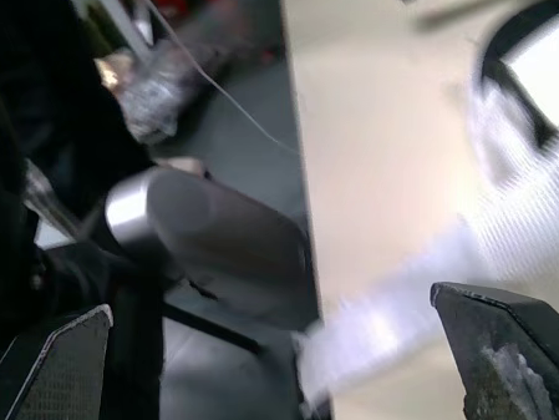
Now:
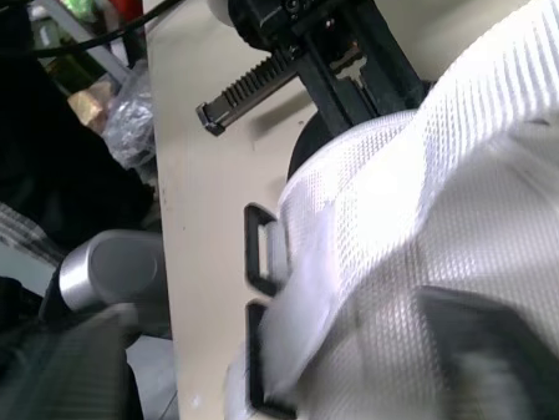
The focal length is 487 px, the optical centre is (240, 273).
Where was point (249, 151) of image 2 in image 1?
[406, 58]
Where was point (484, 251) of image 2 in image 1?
out of view
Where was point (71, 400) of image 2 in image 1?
on the gripper
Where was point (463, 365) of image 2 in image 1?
on the gripper
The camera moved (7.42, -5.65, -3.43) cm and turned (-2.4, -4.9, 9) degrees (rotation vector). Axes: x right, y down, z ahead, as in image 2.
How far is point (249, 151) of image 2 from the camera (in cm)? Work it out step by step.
In image 1: (406, 58)
Lens distortion: small
Without the rotation = (406, 58) rotated by (2.4, 4.9, -9) degrees = (418, -2)
Disparity in x = 418 - 249 = 169 px
Pixels from centre = 418 - 240 = 178 px
Depth = (focal length * move right - pixels from centre * move ahead) / disparity = (487 * 7.42 - 178 * (-3.43)) / 169 = (3613.54 - (-610.54)) / 169 = 4224.08 / 169 = 25.0 cm
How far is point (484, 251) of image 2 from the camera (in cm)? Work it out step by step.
In image 1: out of view, so can't triangulate
Depth by eye: about 10.5 cm
